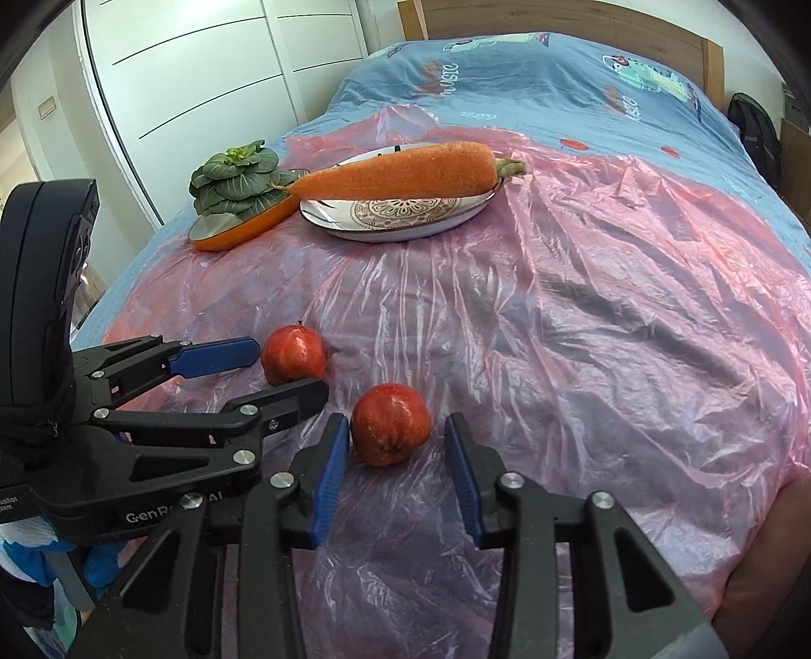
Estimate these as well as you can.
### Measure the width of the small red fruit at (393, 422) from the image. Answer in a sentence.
A gripper closing on the small red fruit at (393, 422) needs an opening of about 30 mm.

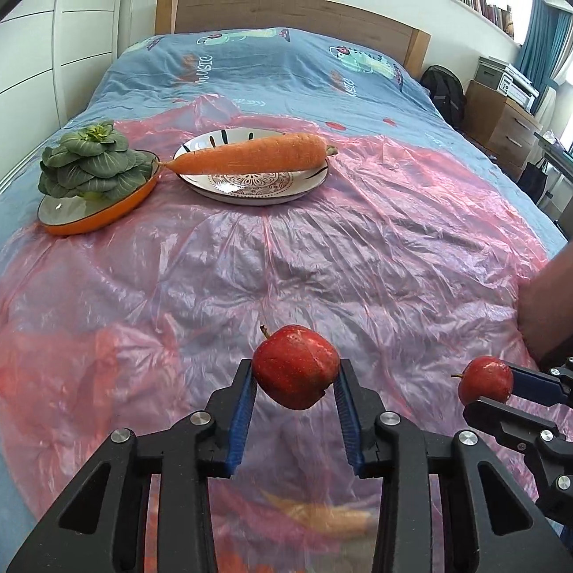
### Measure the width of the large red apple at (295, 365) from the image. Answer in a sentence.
A gripper closing on the large red apple at (295, 365) needs an opening of about 34 mm.

